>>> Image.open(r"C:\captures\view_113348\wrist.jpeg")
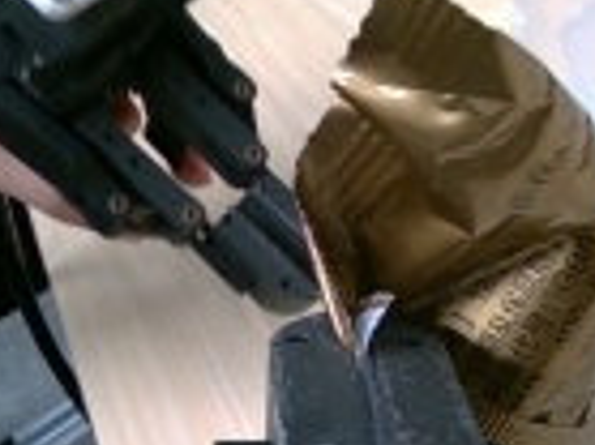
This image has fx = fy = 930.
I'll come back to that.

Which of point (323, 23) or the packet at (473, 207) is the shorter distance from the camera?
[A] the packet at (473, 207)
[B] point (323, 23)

A

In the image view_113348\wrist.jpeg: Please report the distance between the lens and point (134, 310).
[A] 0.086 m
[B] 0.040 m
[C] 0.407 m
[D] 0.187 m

C

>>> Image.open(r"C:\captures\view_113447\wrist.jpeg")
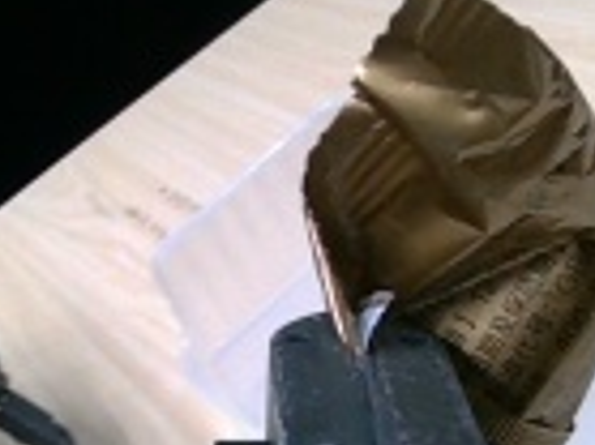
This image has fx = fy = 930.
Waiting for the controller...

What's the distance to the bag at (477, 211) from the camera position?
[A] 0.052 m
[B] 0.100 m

B

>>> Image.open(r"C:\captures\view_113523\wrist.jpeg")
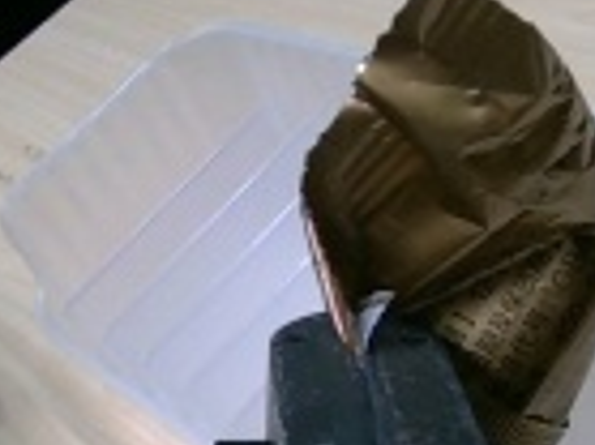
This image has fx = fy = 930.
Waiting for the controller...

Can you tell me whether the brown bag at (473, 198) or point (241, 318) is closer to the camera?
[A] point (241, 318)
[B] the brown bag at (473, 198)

B

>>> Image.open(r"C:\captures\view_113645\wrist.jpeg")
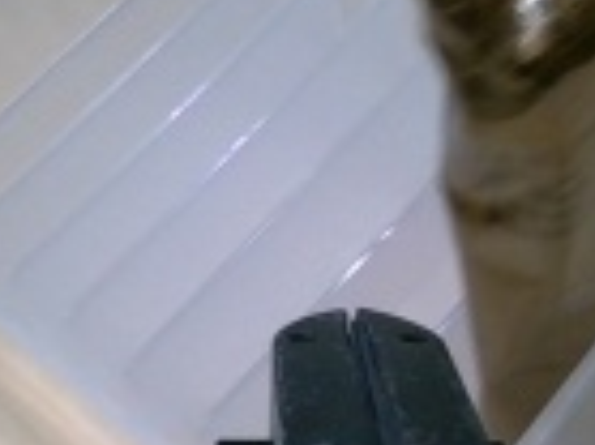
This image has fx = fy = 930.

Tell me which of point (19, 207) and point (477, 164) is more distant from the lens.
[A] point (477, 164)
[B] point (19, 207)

B

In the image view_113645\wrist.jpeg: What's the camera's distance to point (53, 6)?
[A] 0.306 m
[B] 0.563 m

A

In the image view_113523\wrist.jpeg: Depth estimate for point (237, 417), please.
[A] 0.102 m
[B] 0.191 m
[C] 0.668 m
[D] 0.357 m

D

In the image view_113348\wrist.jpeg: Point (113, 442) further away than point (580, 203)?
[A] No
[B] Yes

B

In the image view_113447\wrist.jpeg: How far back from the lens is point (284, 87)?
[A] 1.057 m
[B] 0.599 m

B

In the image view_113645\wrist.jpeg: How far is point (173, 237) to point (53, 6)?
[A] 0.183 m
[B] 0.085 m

B

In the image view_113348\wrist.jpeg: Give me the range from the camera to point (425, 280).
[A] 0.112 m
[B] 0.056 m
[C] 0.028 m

A

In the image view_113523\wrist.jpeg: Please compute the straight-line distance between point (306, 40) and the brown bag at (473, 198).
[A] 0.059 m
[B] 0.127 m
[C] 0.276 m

C

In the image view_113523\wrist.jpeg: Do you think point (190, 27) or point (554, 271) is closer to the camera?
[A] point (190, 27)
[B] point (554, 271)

B

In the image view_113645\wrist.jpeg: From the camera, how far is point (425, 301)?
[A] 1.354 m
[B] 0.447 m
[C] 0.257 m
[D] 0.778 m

C

